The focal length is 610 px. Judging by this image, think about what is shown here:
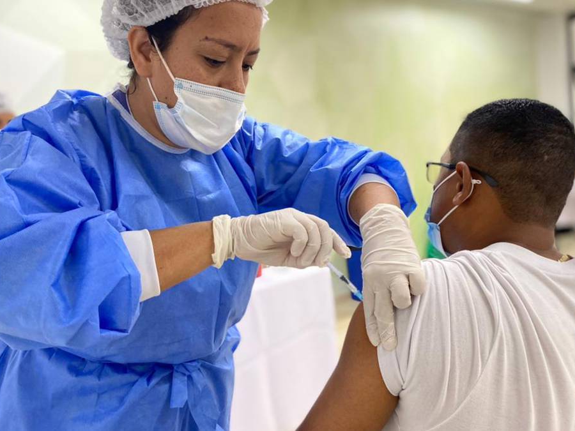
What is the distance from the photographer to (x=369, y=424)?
2.88 ft

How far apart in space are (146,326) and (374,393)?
35cm

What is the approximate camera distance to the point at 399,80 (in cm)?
386

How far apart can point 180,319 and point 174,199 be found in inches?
7.7

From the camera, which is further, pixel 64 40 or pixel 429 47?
pixel 429 47

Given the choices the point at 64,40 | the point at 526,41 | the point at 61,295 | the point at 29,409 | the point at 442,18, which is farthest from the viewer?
the point at 526,41

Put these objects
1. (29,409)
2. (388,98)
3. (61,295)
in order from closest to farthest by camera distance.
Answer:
(61,295) < (29,409) < (388,98)

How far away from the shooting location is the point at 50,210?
31.4 inches

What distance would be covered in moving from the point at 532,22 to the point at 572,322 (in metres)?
7.64

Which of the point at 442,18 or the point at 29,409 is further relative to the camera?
the point at 442,18

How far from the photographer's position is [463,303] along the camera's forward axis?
0.83 meters

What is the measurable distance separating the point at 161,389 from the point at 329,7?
3011mm

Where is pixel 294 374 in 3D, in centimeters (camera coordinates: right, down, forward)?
(2, 53, 201)

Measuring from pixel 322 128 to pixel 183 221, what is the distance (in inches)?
93.5

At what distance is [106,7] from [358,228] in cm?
59

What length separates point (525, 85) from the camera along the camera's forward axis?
21.9 feet

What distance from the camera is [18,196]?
0.77m

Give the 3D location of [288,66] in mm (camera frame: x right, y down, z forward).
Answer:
(6, -793, 3223)

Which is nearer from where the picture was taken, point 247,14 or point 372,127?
point 247,14

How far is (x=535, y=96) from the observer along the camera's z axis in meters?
7.25

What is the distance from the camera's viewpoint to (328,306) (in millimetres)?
2154

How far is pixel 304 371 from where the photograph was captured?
2050 mm

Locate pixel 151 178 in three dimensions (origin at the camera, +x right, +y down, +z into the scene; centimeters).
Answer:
(-22, -6, 100)
